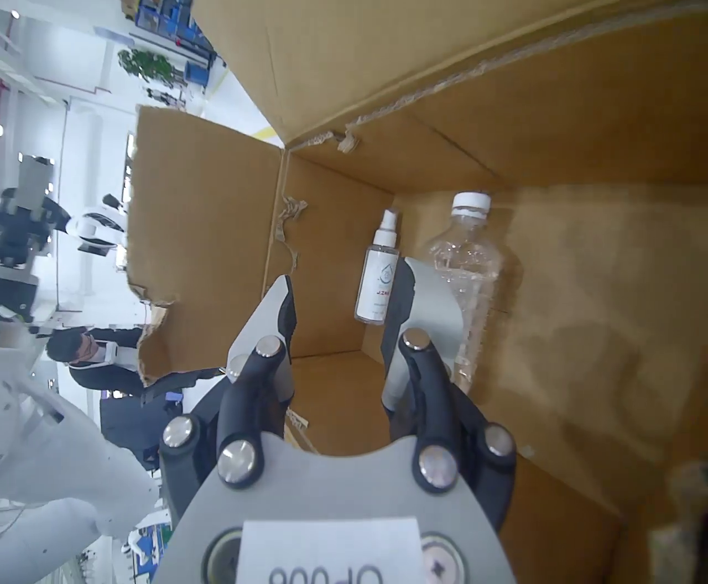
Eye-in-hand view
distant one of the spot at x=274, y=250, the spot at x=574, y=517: the spot at x=274, y=250
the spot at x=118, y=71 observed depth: 180 inches
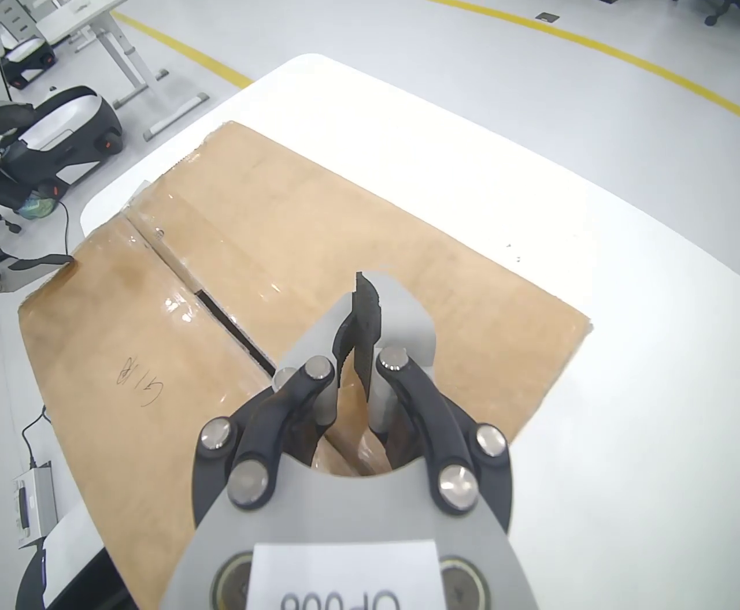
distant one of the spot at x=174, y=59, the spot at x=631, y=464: the spot at x=174, y=59
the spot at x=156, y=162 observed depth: 20 inches
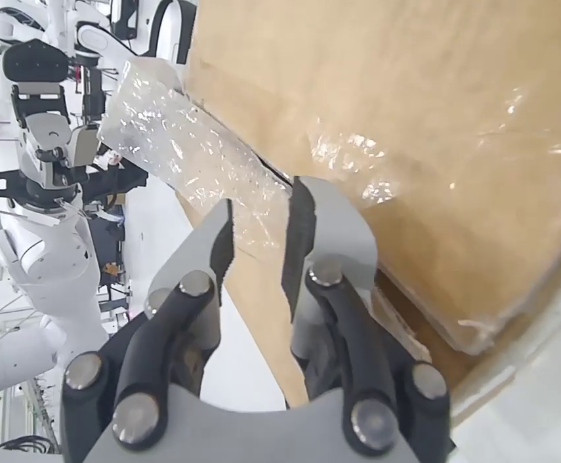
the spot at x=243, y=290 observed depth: 9 inches
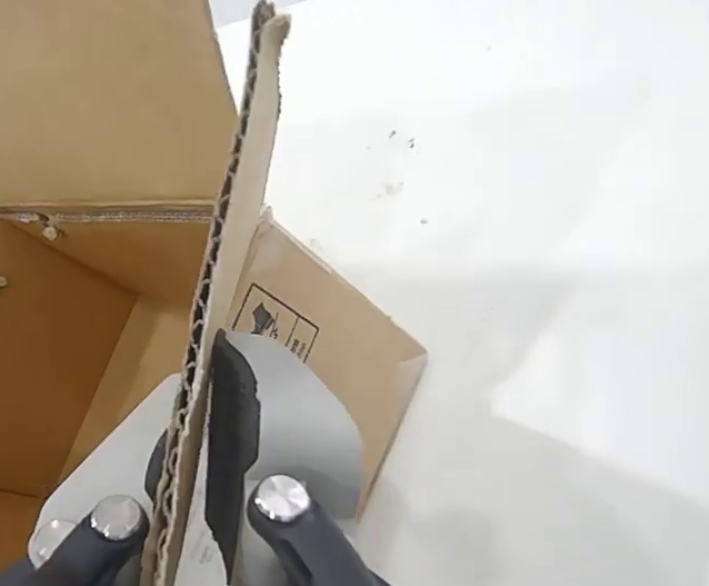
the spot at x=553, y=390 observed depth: 11 inches
